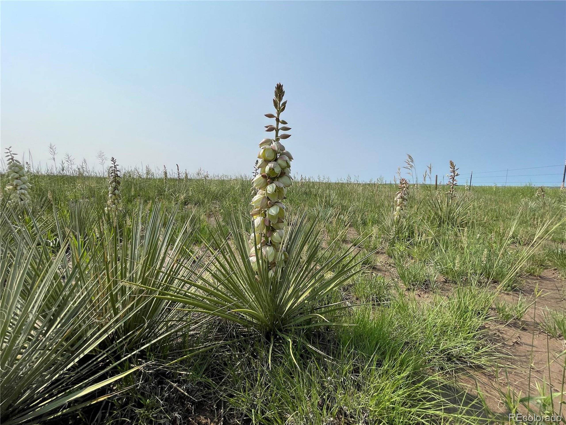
A ruler laid along the yucca plant located at <270, 259> would read about seventy-eight centimetres.
From the viewpoint of this photo, the yucca plant located at <270, 259> is one hundred one centimetres away.
